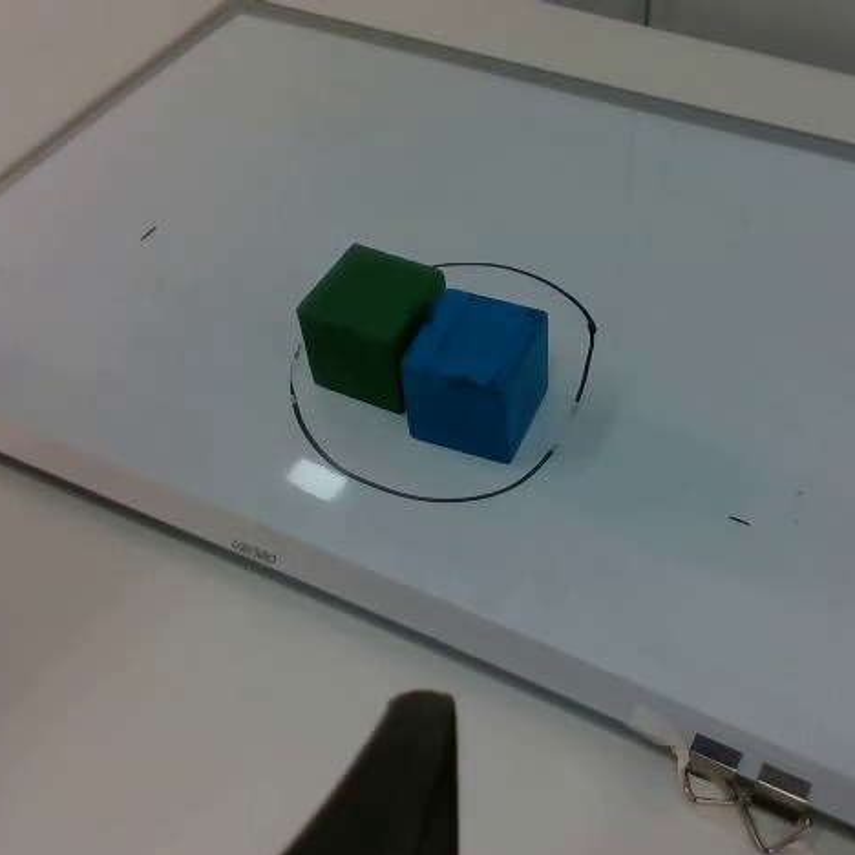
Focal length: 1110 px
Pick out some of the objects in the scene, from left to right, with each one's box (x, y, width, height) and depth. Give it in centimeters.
- green cube: [296, 245, 148, 168], 47.9 cm
- blue cube: [402, 289, 146, 173], 45.2 cm

